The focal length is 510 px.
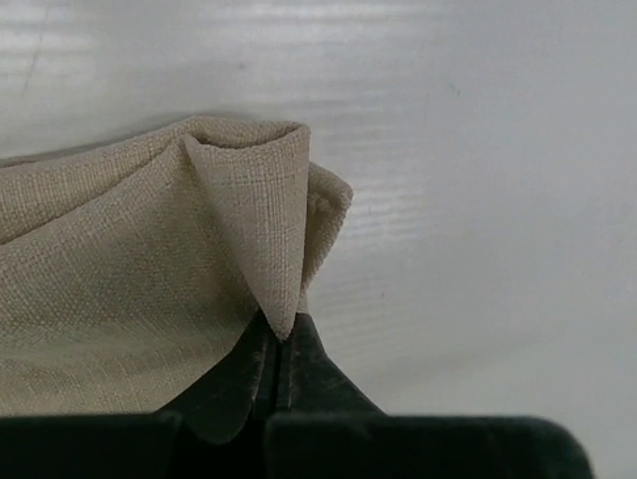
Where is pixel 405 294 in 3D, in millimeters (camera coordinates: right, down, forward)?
(29, 19, 173)

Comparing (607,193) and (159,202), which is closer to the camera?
(159,202)

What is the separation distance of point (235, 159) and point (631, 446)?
0.240 meters

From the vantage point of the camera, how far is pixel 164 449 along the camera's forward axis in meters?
0.036

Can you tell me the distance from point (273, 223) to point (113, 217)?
0.041 m

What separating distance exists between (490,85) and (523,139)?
0.86 inches

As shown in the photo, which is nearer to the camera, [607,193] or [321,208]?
[321,208]

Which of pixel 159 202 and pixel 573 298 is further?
pixel 573 298

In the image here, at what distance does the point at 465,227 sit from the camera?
17.1 cm

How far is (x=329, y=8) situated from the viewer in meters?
0.135

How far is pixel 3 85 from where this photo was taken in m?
0.119

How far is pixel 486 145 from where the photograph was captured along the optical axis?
0.533ft

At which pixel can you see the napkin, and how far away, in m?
[79,272], 0.132 m

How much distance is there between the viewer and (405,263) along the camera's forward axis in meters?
0.169

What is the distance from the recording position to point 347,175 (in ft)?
0.498

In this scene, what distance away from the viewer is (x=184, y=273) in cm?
14.3

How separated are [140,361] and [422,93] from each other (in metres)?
0.114

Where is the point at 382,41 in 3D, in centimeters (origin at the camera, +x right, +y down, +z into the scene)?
(1.7, -5.4, 14.2)
